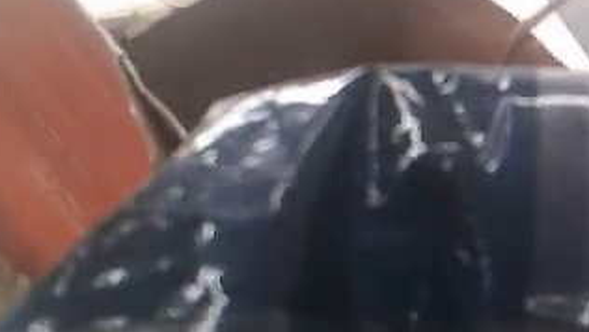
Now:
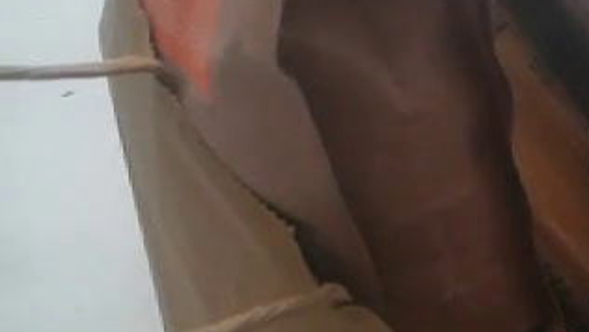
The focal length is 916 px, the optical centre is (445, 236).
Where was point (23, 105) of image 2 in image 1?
out of view
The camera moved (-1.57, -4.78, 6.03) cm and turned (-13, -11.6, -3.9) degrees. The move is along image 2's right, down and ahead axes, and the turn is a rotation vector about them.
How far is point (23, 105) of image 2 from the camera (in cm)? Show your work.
Same point in image 1: out of view, so can't triangulate
Depth ≈ 42.5 cm
